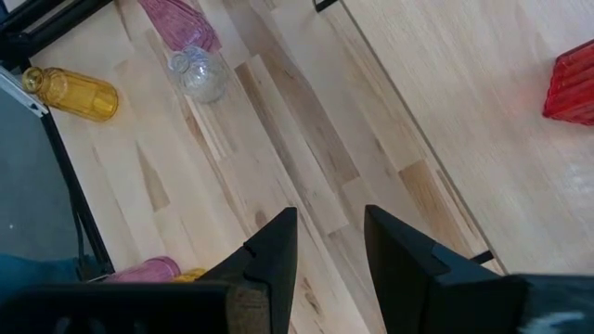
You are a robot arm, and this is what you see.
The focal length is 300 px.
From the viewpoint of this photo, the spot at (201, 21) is 43.7cm away.
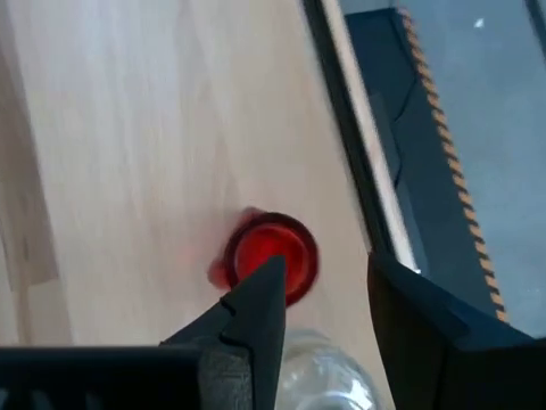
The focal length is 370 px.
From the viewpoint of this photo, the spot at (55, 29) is 25.8cm away.
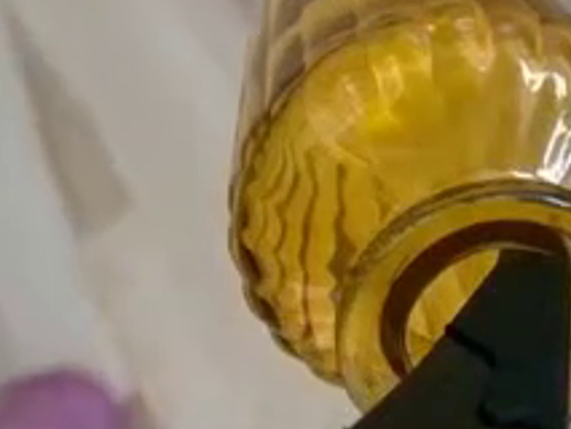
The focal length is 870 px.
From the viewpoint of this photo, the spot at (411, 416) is 6.3cm away.
